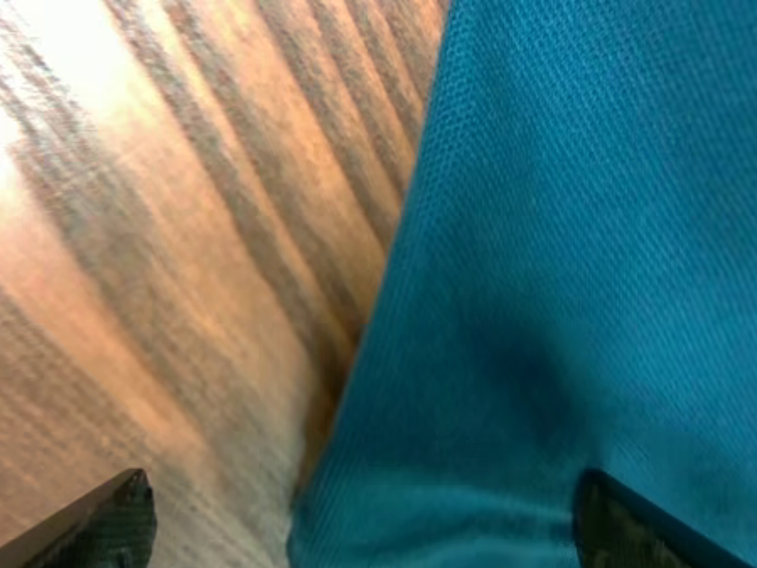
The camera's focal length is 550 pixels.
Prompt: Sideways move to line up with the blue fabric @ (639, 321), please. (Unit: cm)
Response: right: 4.8 cm

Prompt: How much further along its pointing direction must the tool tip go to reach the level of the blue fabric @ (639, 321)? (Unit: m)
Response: 0.014 m

